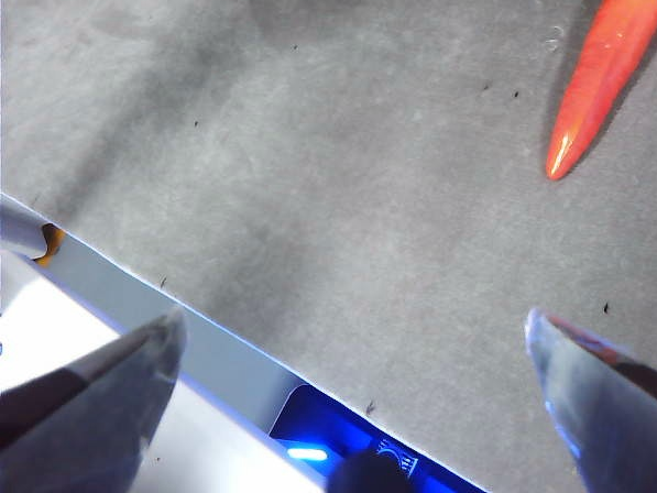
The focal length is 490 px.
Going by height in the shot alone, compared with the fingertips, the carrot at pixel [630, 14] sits higher.
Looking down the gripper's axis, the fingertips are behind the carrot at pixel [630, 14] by 22.7cm.
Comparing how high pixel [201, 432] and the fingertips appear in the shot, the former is lower.
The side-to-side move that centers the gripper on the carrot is 17.1cm right.
